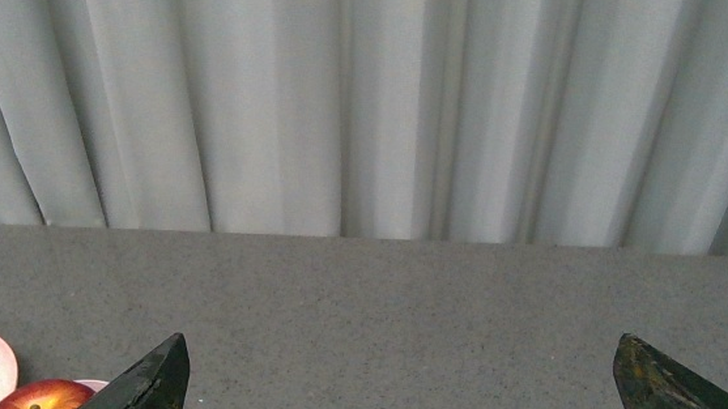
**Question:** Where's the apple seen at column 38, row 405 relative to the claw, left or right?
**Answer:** Left.

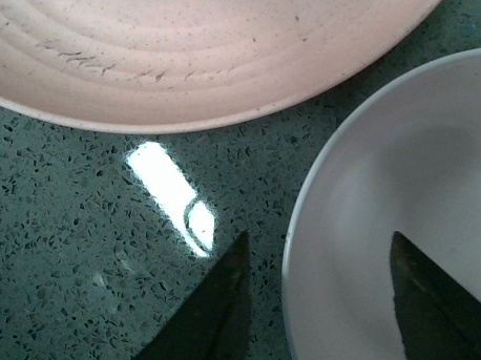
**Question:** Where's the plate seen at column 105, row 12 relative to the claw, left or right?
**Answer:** Left.

